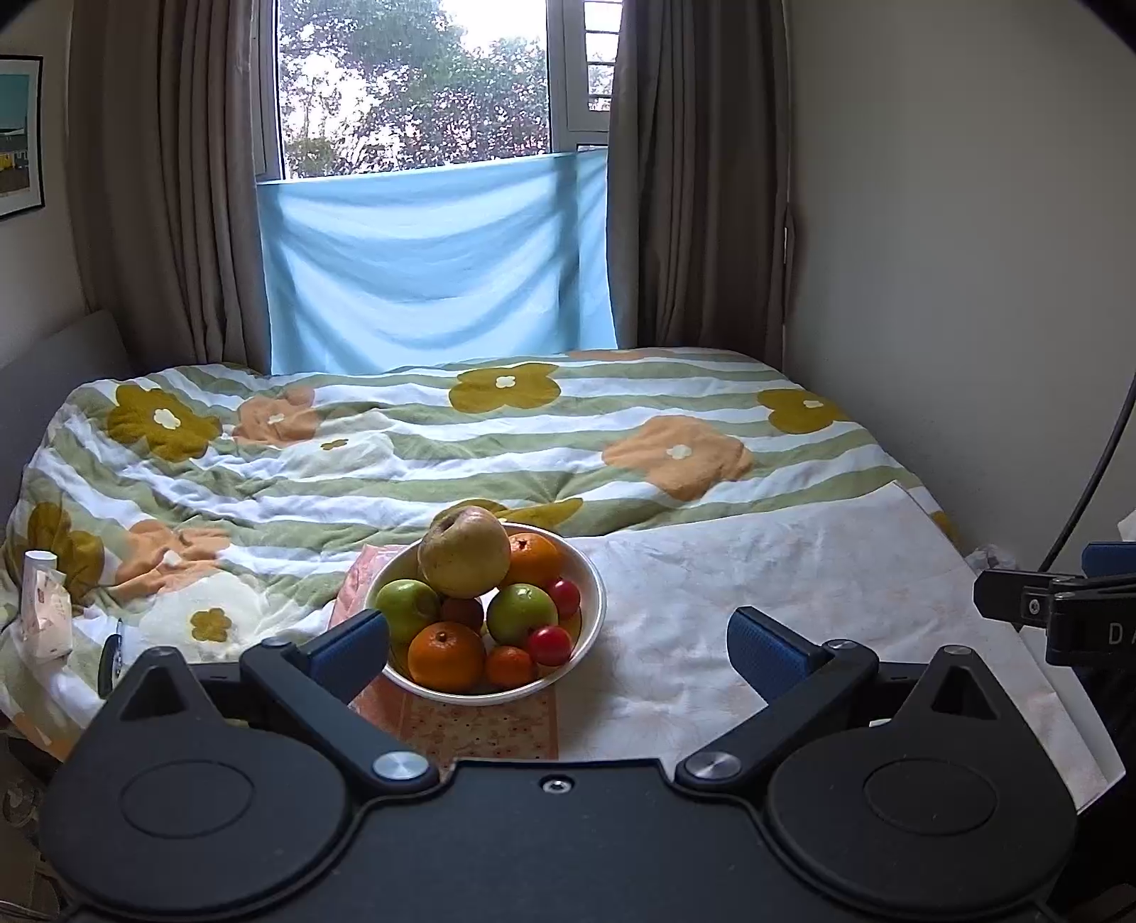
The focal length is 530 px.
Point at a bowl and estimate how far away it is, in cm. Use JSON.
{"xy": [577, 569], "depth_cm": 45.6}
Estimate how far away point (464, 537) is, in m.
0.38
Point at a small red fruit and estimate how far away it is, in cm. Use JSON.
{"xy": [550, 645], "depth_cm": 36.2}
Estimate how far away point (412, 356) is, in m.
1.65
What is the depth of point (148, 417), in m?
0.97
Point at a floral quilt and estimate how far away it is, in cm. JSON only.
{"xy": [206, 508], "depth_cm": 91.0}
